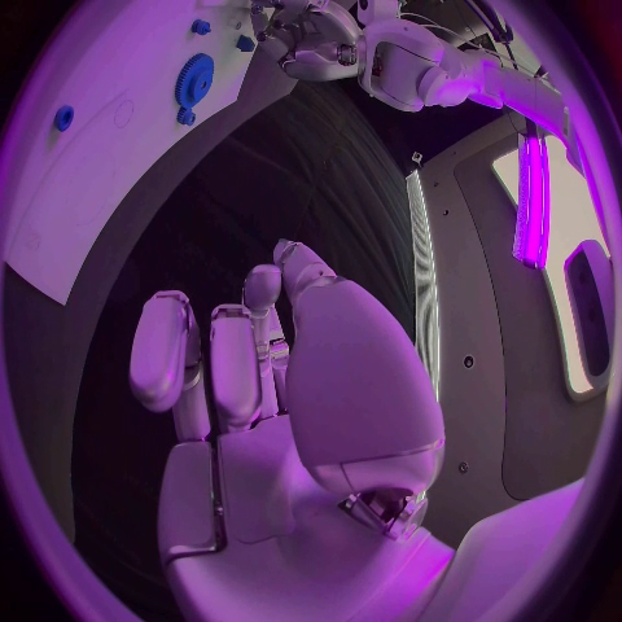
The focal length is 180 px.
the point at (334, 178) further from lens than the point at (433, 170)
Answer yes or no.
no
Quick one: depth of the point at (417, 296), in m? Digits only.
1.560
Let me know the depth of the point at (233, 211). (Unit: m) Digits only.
0.609
